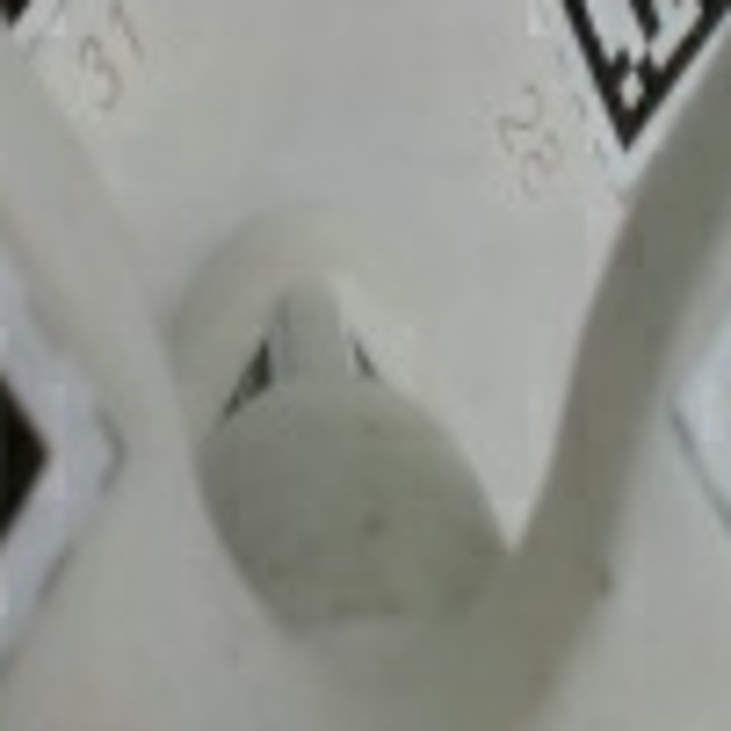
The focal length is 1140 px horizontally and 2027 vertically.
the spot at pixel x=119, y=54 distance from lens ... 15.3 cm
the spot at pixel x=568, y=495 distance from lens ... 6.1 cm
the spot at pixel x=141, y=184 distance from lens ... 15.5 cm
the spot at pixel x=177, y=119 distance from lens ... 15.5 cm
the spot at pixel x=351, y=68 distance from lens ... 15.7 cm
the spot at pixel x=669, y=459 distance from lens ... 5.5 cm
